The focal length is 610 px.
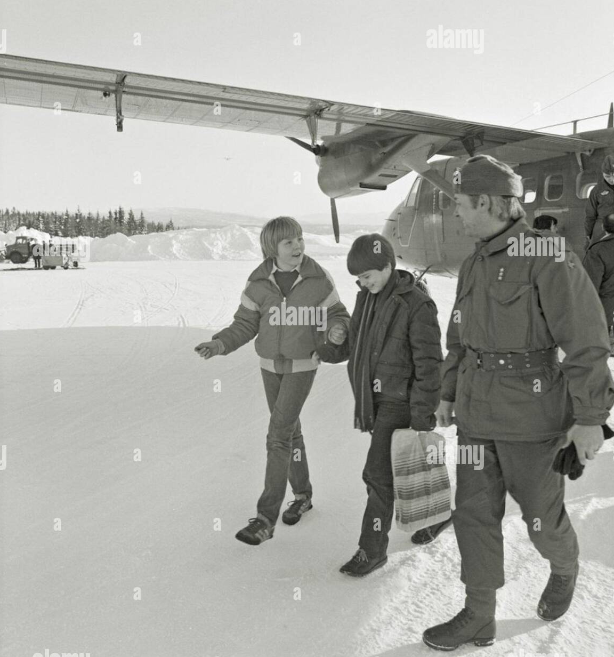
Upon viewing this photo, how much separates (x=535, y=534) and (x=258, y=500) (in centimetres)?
191

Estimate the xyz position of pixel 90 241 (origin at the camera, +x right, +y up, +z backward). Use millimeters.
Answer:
(-17798, 7168, -50378)

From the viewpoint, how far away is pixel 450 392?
10.8ft

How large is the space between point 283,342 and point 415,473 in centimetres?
122

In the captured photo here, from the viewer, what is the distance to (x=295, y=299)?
4075 millimetres

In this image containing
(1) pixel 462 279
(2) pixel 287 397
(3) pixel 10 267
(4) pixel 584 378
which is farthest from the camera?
(3) pixel 10 267

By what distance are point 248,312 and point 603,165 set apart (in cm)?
419

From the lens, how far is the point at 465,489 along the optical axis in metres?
3.01

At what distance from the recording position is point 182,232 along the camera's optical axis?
1839 inches

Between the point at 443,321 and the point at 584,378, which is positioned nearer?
the point at 584,378

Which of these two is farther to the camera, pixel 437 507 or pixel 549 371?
pixel 437 507

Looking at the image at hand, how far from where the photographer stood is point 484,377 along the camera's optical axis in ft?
9.63

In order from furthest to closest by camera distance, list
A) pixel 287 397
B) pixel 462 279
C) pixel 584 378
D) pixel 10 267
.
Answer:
pixel 10 267
pixel 287 397
pixel 462 279
pixel 584 378

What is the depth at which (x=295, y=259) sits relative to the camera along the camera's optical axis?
13.5 ft

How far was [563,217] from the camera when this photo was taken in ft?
27.8

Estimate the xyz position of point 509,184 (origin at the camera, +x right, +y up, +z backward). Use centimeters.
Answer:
(95, 67, -291)

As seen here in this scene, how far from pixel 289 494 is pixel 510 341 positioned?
7.95 ft

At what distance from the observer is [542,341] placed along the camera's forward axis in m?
2.81

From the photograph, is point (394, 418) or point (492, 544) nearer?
point (492, 544)

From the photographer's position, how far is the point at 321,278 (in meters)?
4.15

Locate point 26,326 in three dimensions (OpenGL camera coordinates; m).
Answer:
(-5.70, 0.04, -12.40)

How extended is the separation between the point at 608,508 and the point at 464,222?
2.61m

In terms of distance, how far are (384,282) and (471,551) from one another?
152 cm
